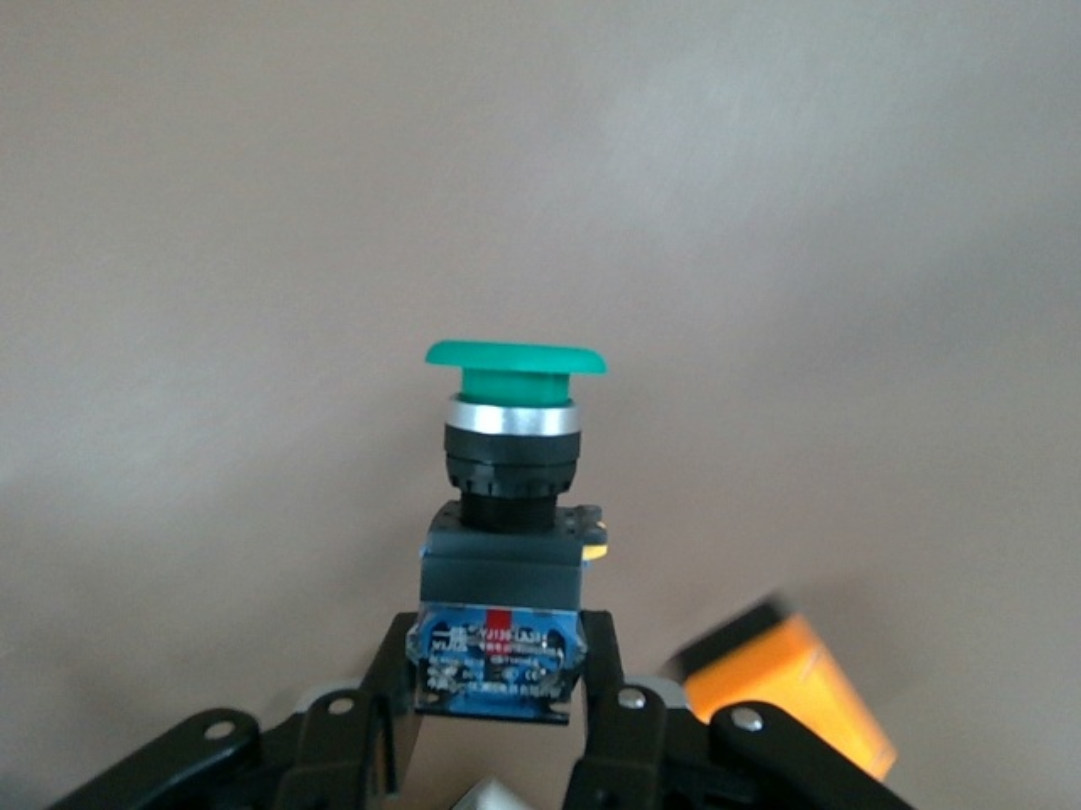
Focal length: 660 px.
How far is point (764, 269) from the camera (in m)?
0.34
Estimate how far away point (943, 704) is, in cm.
38.6
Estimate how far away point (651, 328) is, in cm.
34.7
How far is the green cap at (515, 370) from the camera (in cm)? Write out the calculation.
Actual size ~ 1.2 cm
Edges: (513, 404), (517, 345)
Size in pixels = sqrt((517 - 513)**2 + (404 - 345)**2) = 59 px
Depth = focal length * actual size / size in pixels = 660 * 1.2 / 59 = 13.4 cm
